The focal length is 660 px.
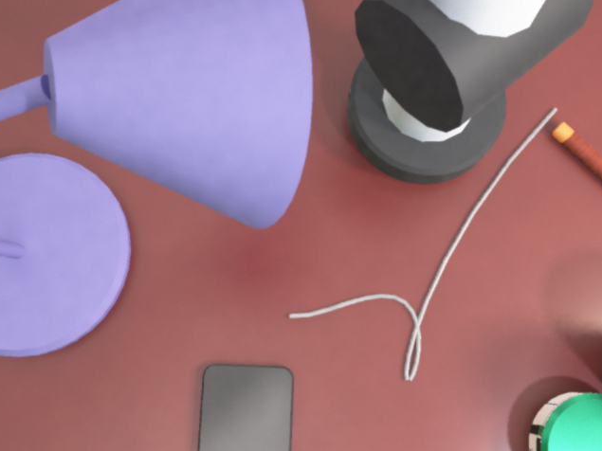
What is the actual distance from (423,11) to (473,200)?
233 millimetres

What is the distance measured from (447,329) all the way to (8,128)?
0.413m

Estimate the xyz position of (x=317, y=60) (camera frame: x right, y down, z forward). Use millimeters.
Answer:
(14, -148, 593)

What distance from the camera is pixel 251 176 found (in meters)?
0.280

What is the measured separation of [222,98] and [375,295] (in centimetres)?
31.7

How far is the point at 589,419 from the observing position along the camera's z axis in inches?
19.56

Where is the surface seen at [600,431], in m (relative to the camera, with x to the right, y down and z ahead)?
(0.223, 0.153, 0.495)

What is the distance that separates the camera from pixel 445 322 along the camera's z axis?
1.789 feet

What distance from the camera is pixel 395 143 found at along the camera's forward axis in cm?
54.1

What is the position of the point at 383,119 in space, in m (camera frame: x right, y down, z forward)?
(0.068, -0.087, 0.545)

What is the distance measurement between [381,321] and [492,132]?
0.590ft

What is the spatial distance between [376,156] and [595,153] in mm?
188

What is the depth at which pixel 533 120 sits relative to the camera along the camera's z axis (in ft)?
1.915

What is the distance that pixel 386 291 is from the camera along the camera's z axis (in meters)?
0.550

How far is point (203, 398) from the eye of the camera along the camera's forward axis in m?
0.522

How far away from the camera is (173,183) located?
29.5 cm

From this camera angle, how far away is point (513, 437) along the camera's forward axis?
52.7 centimetres
